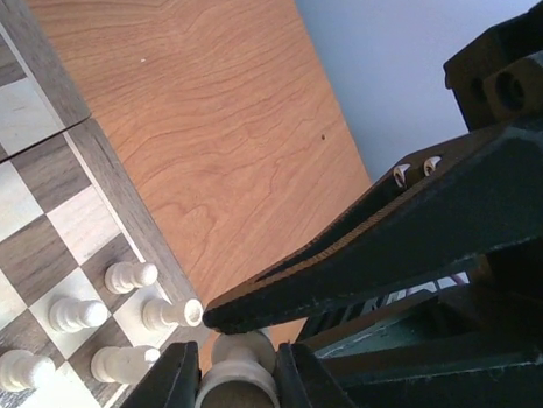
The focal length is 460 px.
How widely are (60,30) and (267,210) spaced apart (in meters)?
0.209

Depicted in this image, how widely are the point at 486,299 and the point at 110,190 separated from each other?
0.597 ft

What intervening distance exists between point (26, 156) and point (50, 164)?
0.012 m

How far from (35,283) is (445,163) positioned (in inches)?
6.87

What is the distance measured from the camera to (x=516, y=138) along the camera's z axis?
7.9cm

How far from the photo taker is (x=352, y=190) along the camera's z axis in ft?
1.771

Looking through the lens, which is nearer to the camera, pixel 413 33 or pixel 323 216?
pixel 323 216

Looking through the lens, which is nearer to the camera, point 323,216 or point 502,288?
point 502,288

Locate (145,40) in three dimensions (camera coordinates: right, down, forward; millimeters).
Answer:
(-88, -114, 311)

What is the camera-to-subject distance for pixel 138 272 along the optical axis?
209mm

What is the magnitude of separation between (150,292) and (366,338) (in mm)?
150

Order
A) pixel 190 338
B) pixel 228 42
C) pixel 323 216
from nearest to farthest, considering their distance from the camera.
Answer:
1. pixel 190 338
2. pixel 228 42
3. pixel 323 216

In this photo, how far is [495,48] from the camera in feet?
0.358

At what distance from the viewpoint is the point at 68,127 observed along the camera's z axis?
0.720ft

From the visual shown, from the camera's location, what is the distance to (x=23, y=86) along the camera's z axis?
0.669 ft

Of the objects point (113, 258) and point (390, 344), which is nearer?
point (390, 344)

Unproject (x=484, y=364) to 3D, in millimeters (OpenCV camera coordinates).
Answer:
(39, 29, 86)

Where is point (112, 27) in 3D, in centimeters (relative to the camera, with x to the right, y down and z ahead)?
(-10.3, -11.5, 28.8)

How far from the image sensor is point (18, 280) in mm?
185

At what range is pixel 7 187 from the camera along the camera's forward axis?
7.43 inches

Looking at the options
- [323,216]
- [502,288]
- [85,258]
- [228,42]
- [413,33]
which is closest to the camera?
[502,288]

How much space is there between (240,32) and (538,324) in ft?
1.229

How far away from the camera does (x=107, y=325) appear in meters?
0.216
